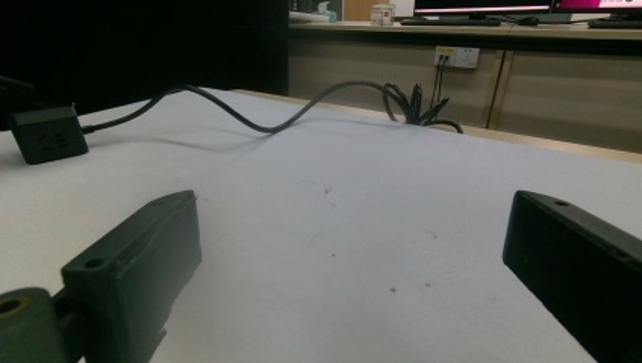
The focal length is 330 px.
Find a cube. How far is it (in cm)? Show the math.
Location: (47, 135)
Endpoints: (42, 108), (54, 160)
Apparent size = sqrt((54 - 42)**2 + (160 - 108)**2) = 53 px
Physical size ~ 5.6 cm
Depth = focal length * physical size / apparent size = 330 * 5.6 / 53 = 34.9 cm
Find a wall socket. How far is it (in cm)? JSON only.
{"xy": [455, 56], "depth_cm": 134.1}
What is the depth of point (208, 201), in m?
0.286
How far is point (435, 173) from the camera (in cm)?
32.7
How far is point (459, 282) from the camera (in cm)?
19.8
